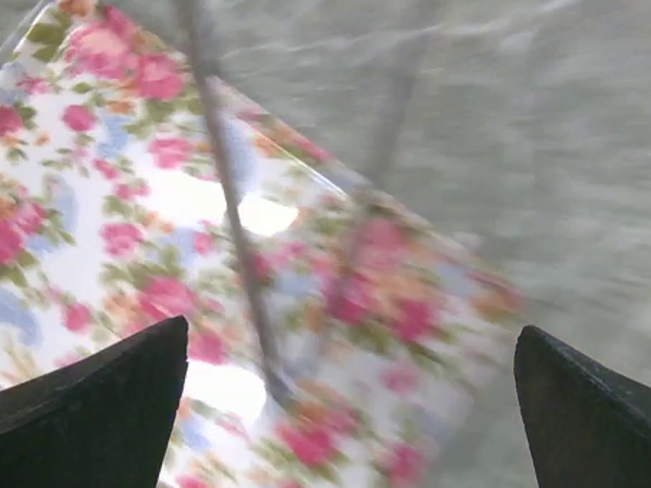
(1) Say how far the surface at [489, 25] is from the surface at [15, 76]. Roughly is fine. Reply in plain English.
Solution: roughly 257mm
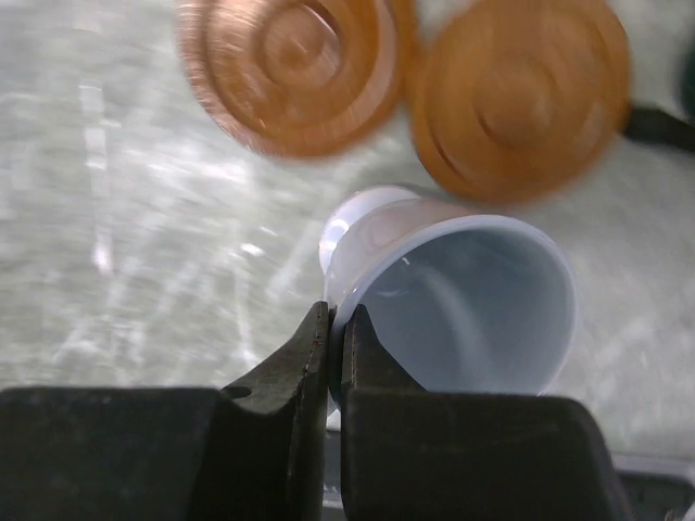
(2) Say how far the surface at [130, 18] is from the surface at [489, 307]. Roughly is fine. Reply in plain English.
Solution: roughly 207mm
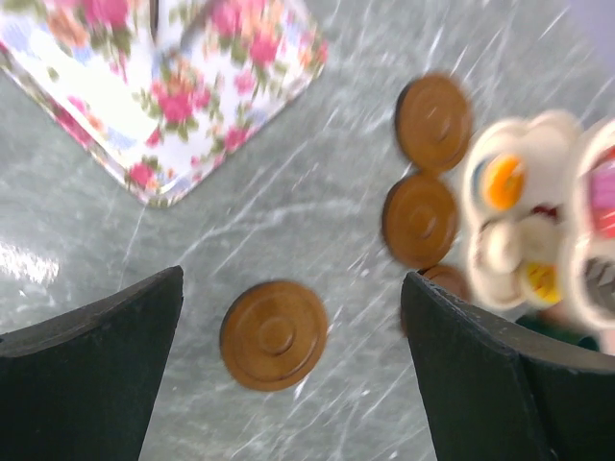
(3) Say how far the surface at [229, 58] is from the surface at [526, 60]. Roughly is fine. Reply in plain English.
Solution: roughly 395mm
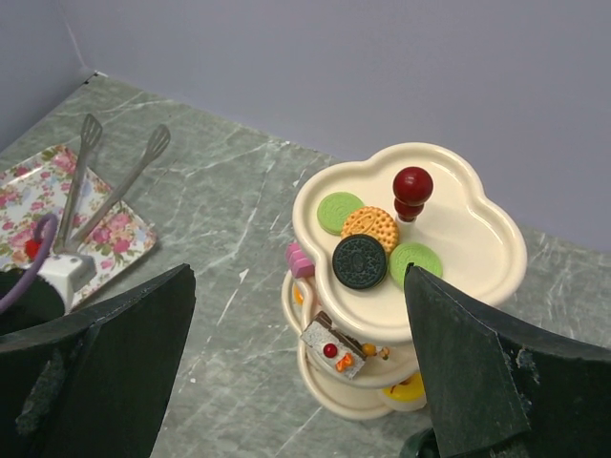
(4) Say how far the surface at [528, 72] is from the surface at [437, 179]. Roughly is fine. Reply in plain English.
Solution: roughly 242mm
